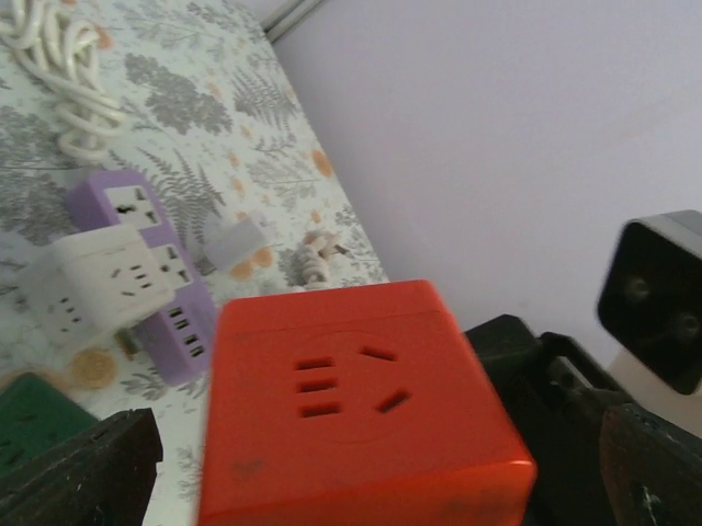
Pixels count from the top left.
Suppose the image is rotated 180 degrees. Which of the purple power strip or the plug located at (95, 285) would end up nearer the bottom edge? the purple power strip
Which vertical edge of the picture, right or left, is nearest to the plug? left
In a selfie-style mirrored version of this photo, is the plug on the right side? yes
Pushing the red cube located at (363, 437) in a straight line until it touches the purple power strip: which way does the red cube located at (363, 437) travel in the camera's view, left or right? left
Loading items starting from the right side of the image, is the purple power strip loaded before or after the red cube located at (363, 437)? after
